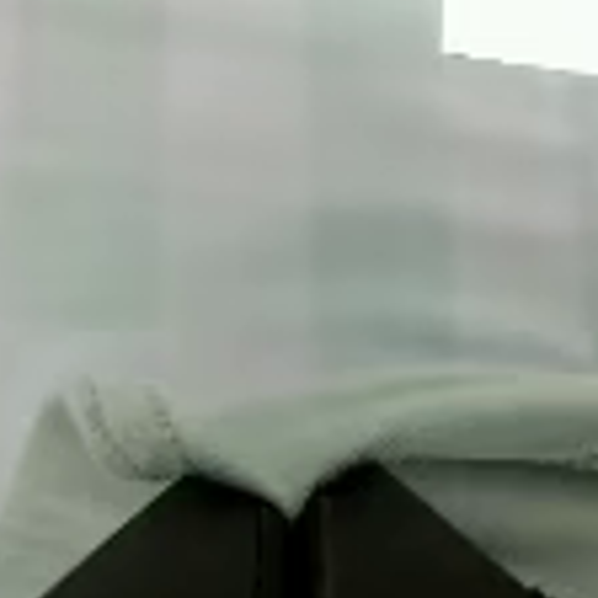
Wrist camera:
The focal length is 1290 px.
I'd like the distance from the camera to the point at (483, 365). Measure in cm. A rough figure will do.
33 centimetres.
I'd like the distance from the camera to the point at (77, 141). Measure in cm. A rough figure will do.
32 centimetres.
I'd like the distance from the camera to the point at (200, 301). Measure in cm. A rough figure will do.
31 centimetres.
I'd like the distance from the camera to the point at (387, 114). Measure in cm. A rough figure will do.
35 centimetres.
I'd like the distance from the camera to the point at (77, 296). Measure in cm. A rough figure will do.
31 centimetres.
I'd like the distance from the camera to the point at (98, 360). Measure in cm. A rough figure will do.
30 centimetres.
